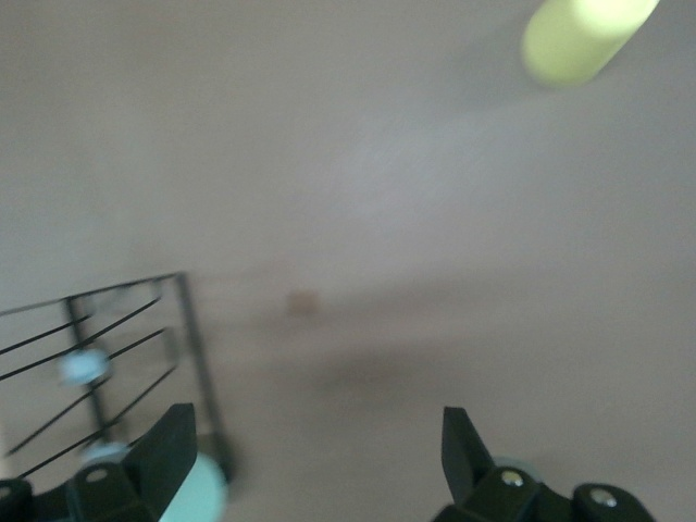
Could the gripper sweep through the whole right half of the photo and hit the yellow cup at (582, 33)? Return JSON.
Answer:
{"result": "yes"}
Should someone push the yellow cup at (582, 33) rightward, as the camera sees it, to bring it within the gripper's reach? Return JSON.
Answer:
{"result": "no"}
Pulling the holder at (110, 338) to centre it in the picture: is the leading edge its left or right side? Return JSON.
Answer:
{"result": "right"}
